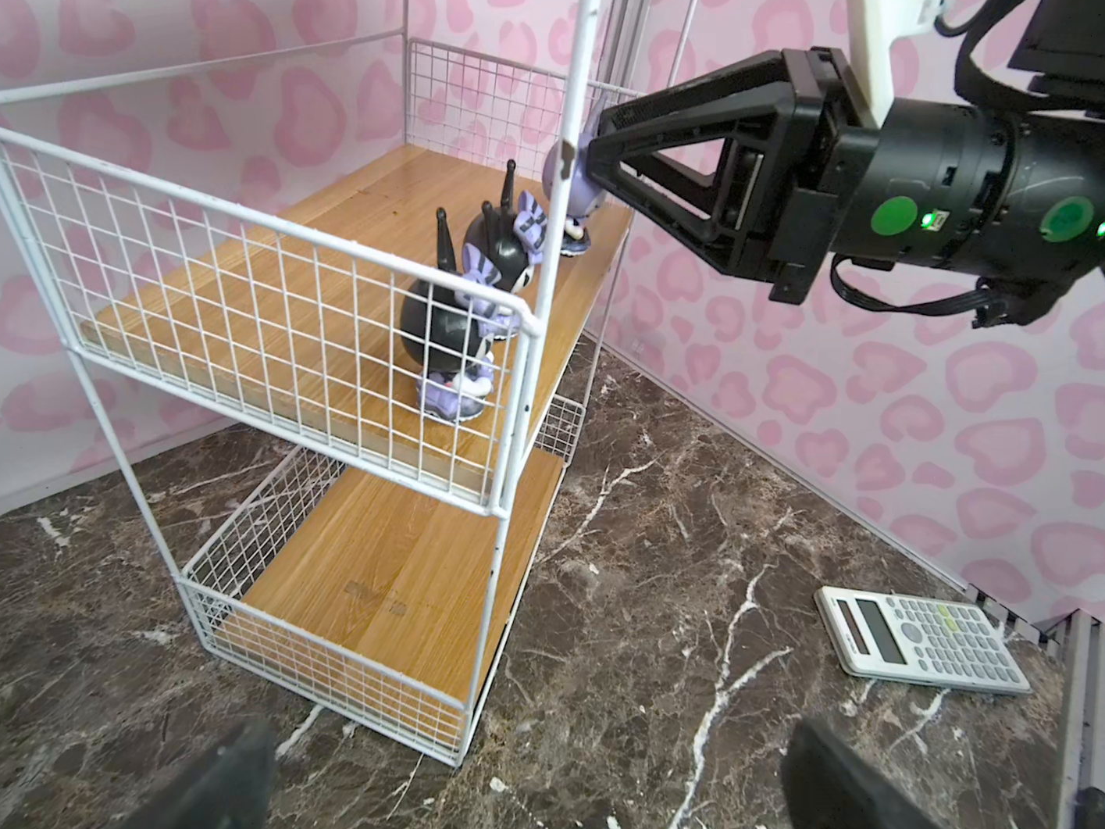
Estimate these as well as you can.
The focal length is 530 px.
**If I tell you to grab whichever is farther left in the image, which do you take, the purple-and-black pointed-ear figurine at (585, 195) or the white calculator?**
the purple-and-black pointed-ear figurine

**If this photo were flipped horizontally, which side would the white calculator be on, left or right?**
left

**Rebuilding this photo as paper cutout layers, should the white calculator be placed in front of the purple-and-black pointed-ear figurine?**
no

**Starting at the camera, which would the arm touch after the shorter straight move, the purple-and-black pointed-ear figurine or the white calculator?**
the purple-and-black pointed-ear figurine

